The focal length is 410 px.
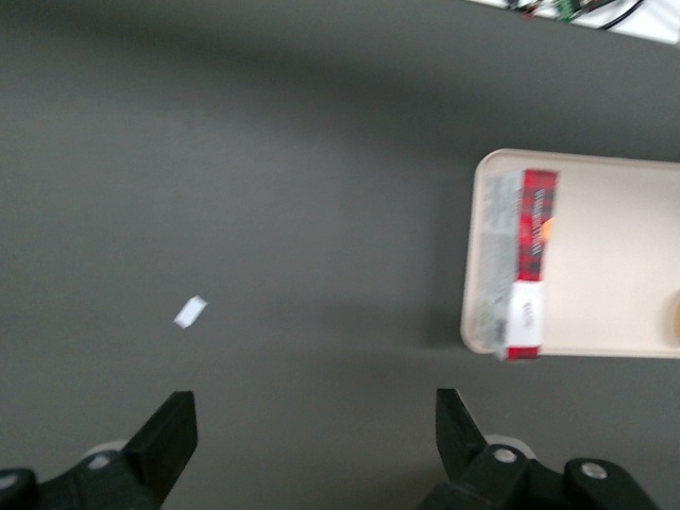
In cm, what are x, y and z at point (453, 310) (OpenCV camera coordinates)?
(14.6, 6.7, 54.6)

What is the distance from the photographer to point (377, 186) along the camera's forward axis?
521 mm

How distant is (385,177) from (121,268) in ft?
1.120

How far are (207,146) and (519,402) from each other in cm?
53.1

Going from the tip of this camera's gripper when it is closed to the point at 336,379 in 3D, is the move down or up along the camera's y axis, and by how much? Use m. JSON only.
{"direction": "down", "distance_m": 0.103}

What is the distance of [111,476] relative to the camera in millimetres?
97

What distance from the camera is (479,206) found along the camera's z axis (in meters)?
0.537

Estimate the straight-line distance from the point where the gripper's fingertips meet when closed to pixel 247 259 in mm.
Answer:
368

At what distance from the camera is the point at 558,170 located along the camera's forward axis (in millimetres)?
544

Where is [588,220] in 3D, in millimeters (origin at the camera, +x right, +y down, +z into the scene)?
(332, -54, 555)

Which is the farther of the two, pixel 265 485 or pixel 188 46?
pixel 265 485

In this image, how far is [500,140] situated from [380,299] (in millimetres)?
258

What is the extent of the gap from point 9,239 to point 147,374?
0.736ft

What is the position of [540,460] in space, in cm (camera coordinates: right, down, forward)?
(27.8, 28.2, 57.6)

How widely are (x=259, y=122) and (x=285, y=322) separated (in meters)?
0.248

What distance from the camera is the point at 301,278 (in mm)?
521

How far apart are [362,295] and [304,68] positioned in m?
0.290

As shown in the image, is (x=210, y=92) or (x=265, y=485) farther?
(x=265, y=485)

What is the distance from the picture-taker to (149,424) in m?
0.122

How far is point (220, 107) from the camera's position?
1.615 feet

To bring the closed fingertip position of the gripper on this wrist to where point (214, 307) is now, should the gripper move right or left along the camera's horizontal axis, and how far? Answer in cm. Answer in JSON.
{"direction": "left", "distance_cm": 14.8}

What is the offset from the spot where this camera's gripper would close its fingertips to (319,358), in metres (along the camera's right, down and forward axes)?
(-0.018, 0.074, 0.368)

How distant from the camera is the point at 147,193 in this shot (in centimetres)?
49.2

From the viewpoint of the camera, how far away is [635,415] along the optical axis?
58.8 centimetres

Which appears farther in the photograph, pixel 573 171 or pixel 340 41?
pixel 573 171
